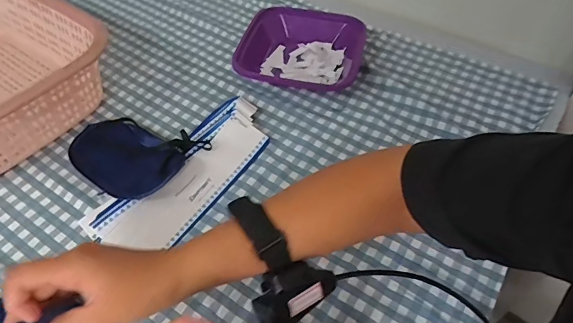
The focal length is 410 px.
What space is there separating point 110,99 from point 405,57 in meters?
0.45

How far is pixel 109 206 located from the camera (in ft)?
1.54

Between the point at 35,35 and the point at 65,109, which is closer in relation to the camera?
the point at 65,109

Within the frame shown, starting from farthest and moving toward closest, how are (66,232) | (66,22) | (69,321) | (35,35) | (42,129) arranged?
1. (35,35)
2. (66,22)
3. (42,129)
4. (66,232)
5. (69,321)

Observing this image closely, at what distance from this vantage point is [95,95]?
1.860ft

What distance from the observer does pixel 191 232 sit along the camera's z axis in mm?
468

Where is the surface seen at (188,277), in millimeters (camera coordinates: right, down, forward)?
(-73, 87, 310)

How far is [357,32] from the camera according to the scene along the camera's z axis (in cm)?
67.3

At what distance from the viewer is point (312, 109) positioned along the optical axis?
590 millimetres

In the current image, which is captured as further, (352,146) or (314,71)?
(314,71)

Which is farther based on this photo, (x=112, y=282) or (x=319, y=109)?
(x=319, y=109)

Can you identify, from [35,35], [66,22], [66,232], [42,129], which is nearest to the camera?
[66,232]

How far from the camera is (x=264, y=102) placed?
596mm

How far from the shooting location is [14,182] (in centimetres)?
51.2

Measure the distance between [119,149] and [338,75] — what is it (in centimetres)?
32.5

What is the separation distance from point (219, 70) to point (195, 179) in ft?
0.70

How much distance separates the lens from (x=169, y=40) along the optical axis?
0.69 meters

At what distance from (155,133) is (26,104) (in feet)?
0.49

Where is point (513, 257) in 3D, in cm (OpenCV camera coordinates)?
(16.4, 6.9, 29.9)

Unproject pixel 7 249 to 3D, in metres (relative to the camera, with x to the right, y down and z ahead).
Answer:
(-0.305, 0.096, 0.453)

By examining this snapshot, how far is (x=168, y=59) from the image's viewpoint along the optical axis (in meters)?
0.66

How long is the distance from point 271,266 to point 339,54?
410 millimetres

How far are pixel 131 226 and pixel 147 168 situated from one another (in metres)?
0.07
